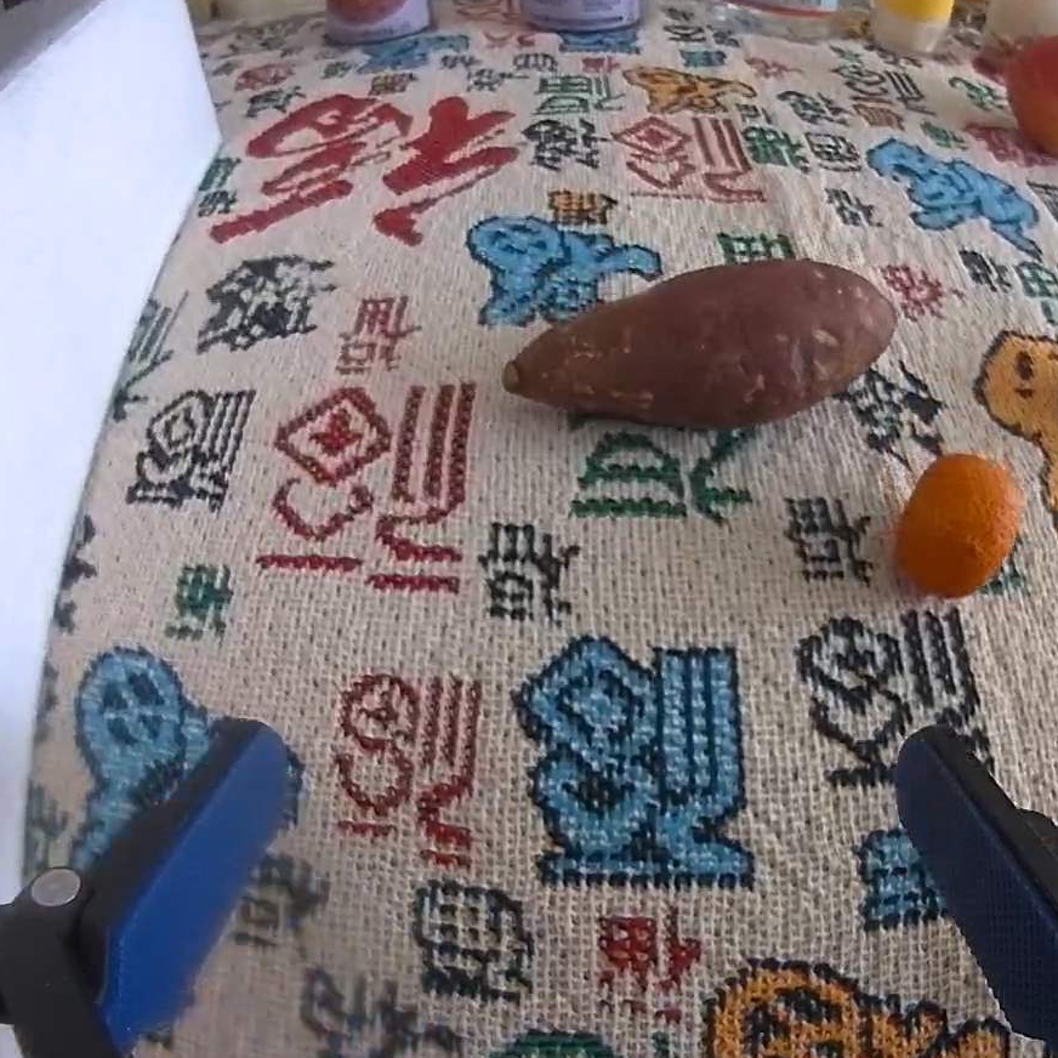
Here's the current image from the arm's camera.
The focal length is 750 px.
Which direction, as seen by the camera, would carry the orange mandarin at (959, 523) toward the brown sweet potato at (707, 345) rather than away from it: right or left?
left

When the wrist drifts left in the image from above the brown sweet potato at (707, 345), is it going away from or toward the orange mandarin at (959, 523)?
away from

